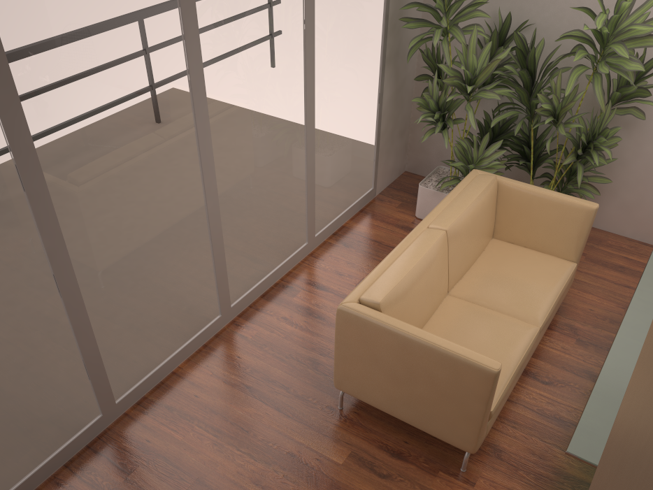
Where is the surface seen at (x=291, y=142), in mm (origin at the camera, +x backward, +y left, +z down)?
(-4155, 234, -669)

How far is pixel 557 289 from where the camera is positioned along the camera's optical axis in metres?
3.87

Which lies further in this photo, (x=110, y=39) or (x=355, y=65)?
(x=355, y=65)

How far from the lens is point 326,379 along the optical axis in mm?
3773

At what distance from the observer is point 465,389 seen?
292 cm

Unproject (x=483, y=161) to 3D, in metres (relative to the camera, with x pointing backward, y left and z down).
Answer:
(-4.71, -1.17, -0.62)

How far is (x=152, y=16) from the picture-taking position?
2.87 meters

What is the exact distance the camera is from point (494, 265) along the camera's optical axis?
4081 millimetres

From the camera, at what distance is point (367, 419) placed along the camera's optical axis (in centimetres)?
352

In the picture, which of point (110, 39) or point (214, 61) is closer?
point (110, 39)

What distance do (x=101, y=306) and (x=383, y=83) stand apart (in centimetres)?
293

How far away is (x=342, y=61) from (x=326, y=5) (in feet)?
1.51

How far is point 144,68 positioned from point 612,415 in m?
2.71

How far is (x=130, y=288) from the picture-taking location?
3.26 metres

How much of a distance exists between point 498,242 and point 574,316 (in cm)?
74

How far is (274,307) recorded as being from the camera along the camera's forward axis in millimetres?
4333

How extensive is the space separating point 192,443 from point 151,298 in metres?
0.85

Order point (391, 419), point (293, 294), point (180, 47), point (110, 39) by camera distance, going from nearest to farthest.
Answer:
1. point (110, 39)
2. point (180, 47)
3. point (391, 419)
4. point (293, 294)

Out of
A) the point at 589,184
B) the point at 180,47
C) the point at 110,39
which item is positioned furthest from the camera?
the point at 589,184

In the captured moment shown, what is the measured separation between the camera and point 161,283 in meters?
3.47

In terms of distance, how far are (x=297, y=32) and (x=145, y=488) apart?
2750mm

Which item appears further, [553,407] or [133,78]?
[553,407]

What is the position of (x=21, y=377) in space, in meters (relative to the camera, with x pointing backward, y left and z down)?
(-2.82, 1.43, 0.61)
